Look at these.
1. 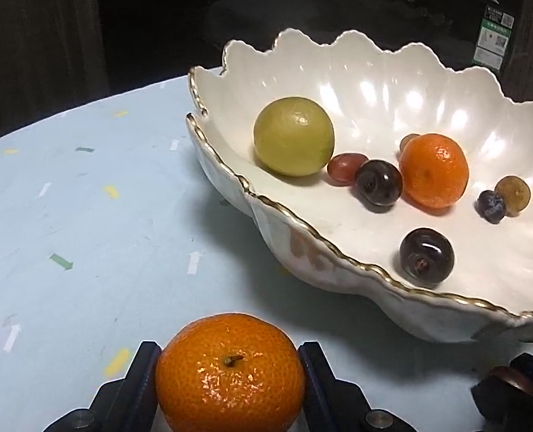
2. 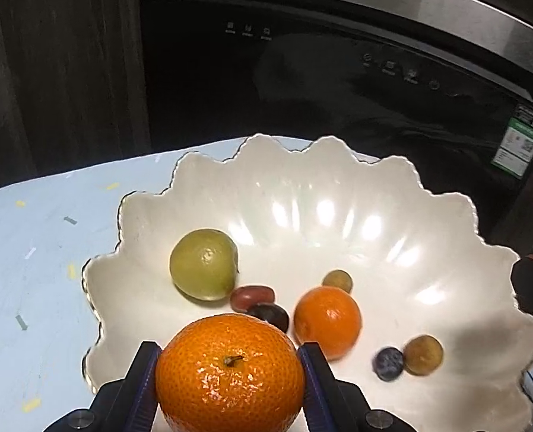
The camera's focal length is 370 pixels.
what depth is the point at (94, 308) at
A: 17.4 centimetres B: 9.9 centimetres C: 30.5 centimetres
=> A
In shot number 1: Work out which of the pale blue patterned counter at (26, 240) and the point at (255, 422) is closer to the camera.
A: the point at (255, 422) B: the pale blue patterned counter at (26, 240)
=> A
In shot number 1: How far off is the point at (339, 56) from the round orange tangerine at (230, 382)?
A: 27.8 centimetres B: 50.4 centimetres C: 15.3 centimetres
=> A
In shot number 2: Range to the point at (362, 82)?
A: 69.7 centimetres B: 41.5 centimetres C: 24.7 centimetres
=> B
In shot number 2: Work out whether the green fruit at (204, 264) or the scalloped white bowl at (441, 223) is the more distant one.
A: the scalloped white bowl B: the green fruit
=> A
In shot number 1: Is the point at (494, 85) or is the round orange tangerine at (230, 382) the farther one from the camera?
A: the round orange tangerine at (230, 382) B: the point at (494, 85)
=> B
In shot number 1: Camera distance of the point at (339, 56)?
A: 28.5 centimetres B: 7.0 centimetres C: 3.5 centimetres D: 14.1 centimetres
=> A
